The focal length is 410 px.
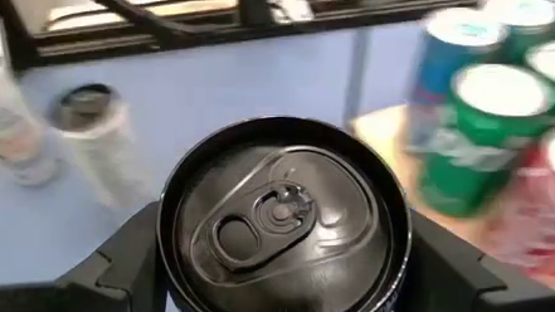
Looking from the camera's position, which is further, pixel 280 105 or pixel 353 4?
pixel 353 4

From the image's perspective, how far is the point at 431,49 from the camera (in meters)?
0.342

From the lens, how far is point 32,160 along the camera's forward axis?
1.362 ft

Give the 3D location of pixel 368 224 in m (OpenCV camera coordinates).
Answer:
(0.019, 0.015, 0.091)

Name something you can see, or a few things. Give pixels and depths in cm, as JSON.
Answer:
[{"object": "silver can", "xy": [281, 234], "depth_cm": 8.7}]

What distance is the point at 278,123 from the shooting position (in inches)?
3.99

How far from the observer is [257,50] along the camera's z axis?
624mm

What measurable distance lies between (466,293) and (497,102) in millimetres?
253

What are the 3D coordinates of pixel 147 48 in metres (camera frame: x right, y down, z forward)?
(-0.202, -0.167, 0.616)

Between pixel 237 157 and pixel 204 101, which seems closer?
pixel 237 157

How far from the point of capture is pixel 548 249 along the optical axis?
287 millimetres

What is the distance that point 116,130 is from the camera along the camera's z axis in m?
0.302

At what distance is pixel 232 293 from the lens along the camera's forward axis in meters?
0.082

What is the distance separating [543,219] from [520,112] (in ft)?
0.230

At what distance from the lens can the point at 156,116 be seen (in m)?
0.524

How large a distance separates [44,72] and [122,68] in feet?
0.397

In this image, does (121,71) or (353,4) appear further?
(353,4)
